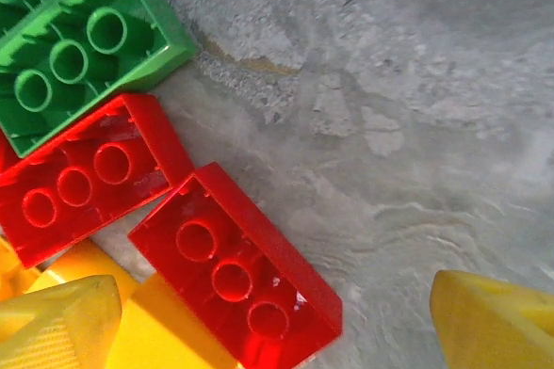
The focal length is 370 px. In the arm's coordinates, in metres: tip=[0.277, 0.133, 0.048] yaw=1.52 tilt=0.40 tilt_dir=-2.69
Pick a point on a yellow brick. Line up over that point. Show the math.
Yellow brick: at (157, 335)
Going straight down, the gripper lands at: (285, 267)
Error right in the image: about -0.035 m
Error up in the image: about -0.018 m
Image right, in the arm's axes = (cos(yaw), sin(yaw)) = (cos(1.52), sin(1.52)) = (0.051, 0.999)
Image up, in the arm's axes = (-sin(yaw), cos(yaw)) = (-0.999, 0.051)
Move = error right * image right + error up * image up = -0.035 * (0.051, 0.999) + (-0.018) * (-0.999, 0.051) = (0.016, -0.036) m
Target = tip + move = (0.277, 0.133) + (0.016, -0.036) = (0.293, 0.097) m
Distance to move = sqrt(0.016^2 + (-0.036)^2) = 0.039 m
Lined up before moving (within 0.02 m)? 0.039 >= 0.02, so no
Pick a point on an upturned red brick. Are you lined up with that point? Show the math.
Upturned red brick: at (237, 274)
Going straight down, the gripper lands at: (285, 267)
Error right in the image: about -0.015 m
Error up in the image: about -0.004 m
Image right, in the arm's axes = (cos(yaw), sin(yaw)) = (cos(1.52), sin(1.52)) = (0.051, 0.999)
Image up, in the arm's axes = (-sin(yaw), cos(yaw)) = (-0.999, 0.051)
Move = error right * image right + error up * image up = -0.015 * (0.051, 0.999) + (-0.004) * (-0.999, 0.051) = (0.003, -0.015) m
Target = tip + move = (0.277, 0.133) + (0.003, -0.015) = (0.280, 0.118) m
Distance to move = sqrt(0.003^2 + (-0.015)^2) = 0.015 m
Lined up (within 0.02 m)? 0.015 < 0.02, so yes
